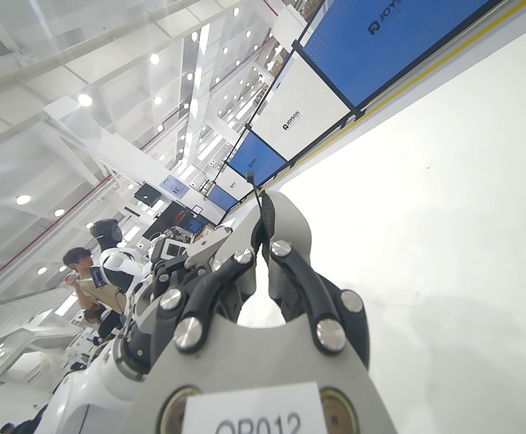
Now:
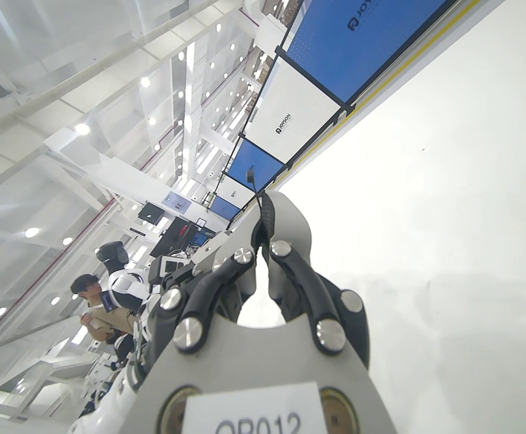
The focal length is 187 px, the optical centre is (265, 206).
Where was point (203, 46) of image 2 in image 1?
[218, 29]
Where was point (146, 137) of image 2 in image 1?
[150, 116]
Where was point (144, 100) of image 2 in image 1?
[151, 78]
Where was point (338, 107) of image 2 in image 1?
[348, 110]
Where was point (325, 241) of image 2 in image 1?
[324, 246]
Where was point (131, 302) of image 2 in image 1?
[121, 280]
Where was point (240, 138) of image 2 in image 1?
[246, 129]
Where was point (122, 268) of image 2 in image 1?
[115, 246]
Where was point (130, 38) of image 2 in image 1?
[143, 11]
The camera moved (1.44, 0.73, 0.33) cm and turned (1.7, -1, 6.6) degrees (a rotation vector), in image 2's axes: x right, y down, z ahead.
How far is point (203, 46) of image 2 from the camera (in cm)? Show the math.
Same point in image 1: (218, 29)
Lens distortion: small
Without the rotation = (218, 29) rotated by (-1.7, 1, -6.6) degrees = (204, 46)
Shift in x = 204 - 203 = 1 px, too small to triangulate
Depth ≈ 619.5 cm
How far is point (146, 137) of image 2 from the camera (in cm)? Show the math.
Same point in image 1: (150, 116)
Lens distortion: small
Without the rotation = (150, 116) rotated by (-1.7, 1, -6.6) degrees = (147, 137)
Shift in x = 147 - 146 = 1 px, too small to triangulate
Depth ≈ 634.1 cm
